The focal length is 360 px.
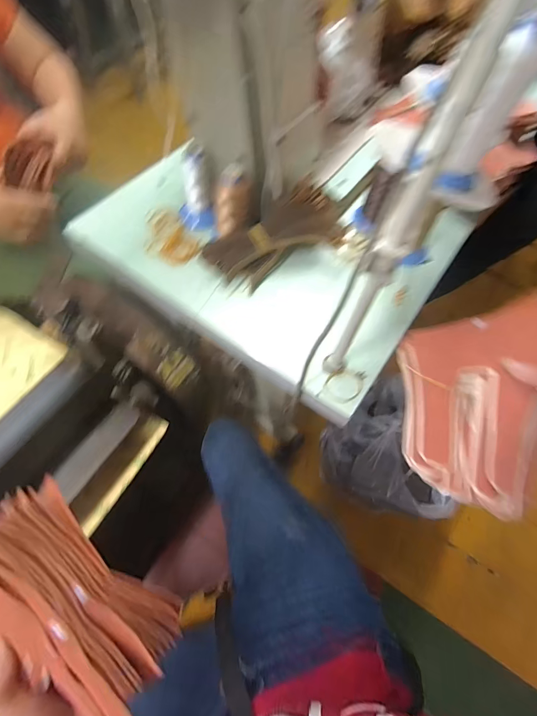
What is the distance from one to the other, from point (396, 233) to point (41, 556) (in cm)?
35.8

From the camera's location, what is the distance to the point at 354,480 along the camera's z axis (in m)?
0.929

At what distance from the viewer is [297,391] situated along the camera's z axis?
46.8 centimetres

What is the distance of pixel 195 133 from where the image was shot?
0.509 meters

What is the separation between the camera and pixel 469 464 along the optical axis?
0.380 meters

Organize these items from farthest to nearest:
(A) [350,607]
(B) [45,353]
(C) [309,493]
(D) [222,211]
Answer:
(C) [309,493] → (B) [45,353] → (D) [222,211] → (A) [350,607]

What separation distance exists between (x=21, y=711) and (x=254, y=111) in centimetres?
60.7

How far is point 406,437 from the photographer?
1.385 feet

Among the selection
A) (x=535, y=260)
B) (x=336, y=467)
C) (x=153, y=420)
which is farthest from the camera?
(x=535, y=260)

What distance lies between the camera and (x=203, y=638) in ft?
1.548

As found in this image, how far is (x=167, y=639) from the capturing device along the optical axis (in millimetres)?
266

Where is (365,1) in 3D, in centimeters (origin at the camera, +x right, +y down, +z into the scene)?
(16.5, -60.8, 61.0)

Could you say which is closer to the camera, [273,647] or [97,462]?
[273,647]

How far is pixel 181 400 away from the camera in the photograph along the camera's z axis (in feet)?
2.068

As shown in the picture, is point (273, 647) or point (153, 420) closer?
point (273, 647)

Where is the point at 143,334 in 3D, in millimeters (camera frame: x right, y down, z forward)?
(-195, -36, 558)

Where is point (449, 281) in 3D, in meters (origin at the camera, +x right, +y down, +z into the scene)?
(0.668, -0.284, 1.323)

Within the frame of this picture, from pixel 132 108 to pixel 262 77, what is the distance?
63.60 inches

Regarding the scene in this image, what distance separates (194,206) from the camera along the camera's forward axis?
57.8 cm

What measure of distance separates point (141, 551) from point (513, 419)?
2.855ft

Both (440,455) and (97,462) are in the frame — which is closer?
(440,455)

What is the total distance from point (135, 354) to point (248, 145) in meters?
0.340

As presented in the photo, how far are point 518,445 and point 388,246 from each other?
0.809 ft
